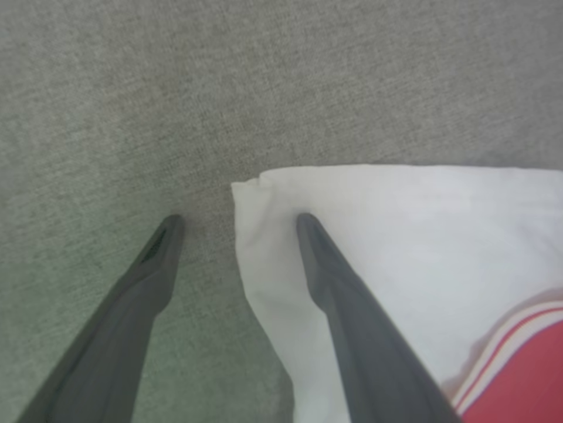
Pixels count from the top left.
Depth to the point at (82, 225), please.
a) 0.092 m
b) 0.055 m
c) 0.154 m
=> a
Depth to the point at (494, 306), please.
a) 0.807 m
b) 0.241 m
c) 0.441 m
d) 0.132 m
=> d
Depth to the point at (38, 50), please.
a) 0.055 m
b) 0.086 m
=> b
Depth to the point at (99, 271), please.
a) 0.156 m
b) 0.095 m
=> b
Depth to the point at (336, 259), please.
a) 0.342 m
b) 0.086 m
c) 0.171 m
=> b
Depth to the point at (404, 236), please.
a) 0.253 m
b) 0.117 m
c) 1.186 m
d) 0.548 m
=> b
